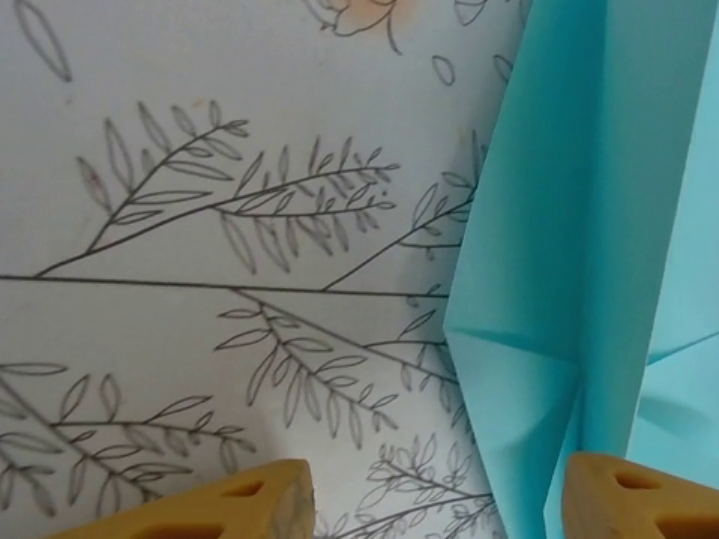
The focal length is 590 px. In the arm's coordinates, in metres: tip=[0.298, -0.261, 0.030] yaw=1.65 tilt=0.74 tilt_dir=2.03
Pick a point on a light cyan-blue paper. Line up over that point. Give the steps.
Light cyan-blue paper: pixel (631, 252)
Spot straight below the gripper: (367, 440)
Gap right in the picture ≈ 0.048 m
Gap up in the picture ≈ 0.031 m
Picture right, in the arm's axes = (cos(yaw), sin(yaw)) = (cos(1.65), sin(1.65)) = (-0.079, 0.997)
Picture up, in the arm's axes = (-sin(yaw), cos(yaw)) = (-0.997, -0.079)
Move = gap right × picture right + gap up × picture up = 0.048 × (-0.079, 0.997) + 0.031 × (-0.997, -0.079) = (-0.035, 0.045) m
Goal = tip + move = (0.298, -0.261) + (-0.035, 0.045) = (0.263, -0.216) m
Length of the move = √((-0.035)² + 0.045²) = 0.057 m
Lined up before moving (within 0.02 m)? 0.057 ≥ 0.02, so no
